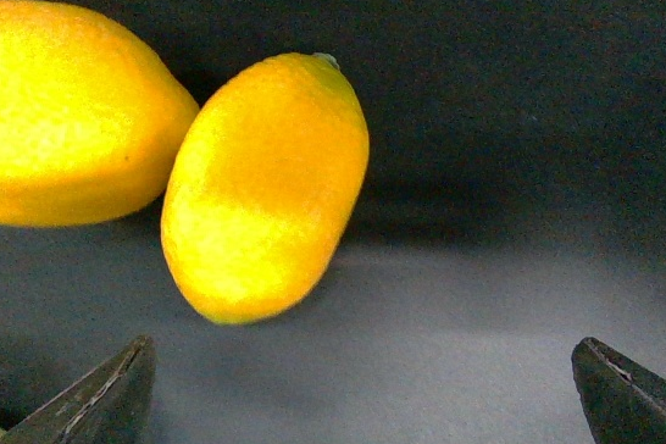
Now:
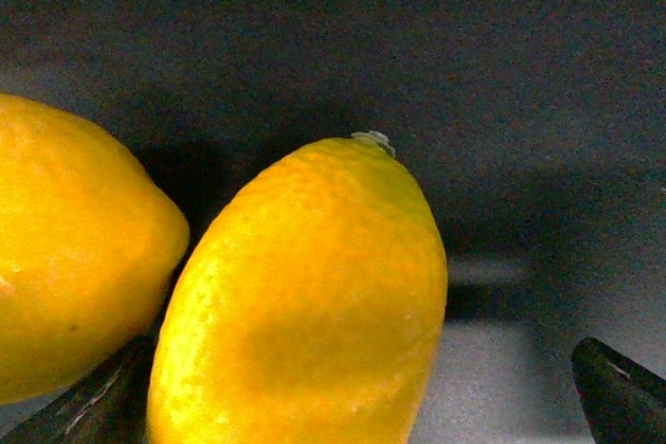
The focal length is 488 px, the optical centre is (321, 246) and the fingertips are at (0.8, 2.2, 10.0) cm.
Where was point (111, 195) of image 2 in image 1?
[156, 79]
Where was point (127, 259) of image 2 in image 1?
[163, 121]
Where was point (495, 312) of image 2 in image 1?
[428, 236]
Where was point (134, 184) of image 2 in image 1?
[170, 78]
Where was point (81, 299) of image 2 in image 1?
[133, 140]
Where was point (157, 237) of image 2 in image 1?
[182, 112]
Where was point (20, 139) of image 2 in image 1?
[104, 34]
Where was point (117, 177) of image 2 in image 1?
[160, 70]
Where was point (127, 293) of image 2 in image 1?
[161, 143]
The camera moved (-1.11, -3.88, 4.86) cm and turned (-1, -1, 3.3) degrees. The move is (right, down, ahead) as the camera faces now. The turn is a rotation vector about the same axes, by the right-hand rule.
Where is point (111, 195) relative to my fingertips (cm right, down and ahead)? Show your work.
In image 1: (156, 79)
Lens distortion: small
Corrected for the turn = (156, 79) rotated by (1, 1, -3.3) degrees = (155, 80)
Parallax in y = 80 - 195 = -115 px
Pixels from centre = 80 - 246 = -166 px
Depth = (focal length * move down - pixels from centre * move ahead) / parallax = (488 * (-3.88) - (-166) * 4.86) / (-115) = (-1893.44 - (-806.76)) / (-115) = -1086.68 / (-115) = 9.4 cm
Right of the camera = (x - centre x) * depth / focal length = (111 - 321) * 9.4 / 488 = -4.0 cm
Down from the camera = (y - centre y) * depth / focal length = (195 - 246) * 9.4 / 488 = -1.0 cm
Offset = (right, down, depth) - fingertips = (-4.0, -1.0, 9.4) - (0.8, 2.2, 10.0) = (-4.8, -3.2, -0.6) cm
Between the fingers? no
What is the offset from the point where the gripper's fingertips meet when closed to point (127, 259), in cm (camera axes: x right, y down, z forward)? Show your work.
In image 1: (163, 121)
Lens distortion: small
Corrected for the turn = (163, 121) rotated by (1, 1, -3.3) degrees = (165, 122)
Parallax in y = 122 - 259 = -137 px
Pixels from centre = 122 - 246 = -124 px
Depth = (focal length * move down - pixels from centre * move ahead) / parallax = (488 * (-3.88) - (-124) * 4.86) / (-137) = (-1893.44 - (-602.64)) / (-137) = -1290.8 / (-137) = 9.4 cm
Right of the camera = (x - centre x) * depth / focal length = (127 - 321) * 9.4 / 488 = -3.7 cm
Down from the camera = (y - centre y) * depth / focal length = (259 - 246) * 9.4 / 488 = 0.3 cm
Offset = (right, down, depth) - fingertips = (-3.7, 0.3, 9.4) - (0.8, 2.2, 10.0) = (-4.5, -1.9, -0.6) cm
Between the fingers? no
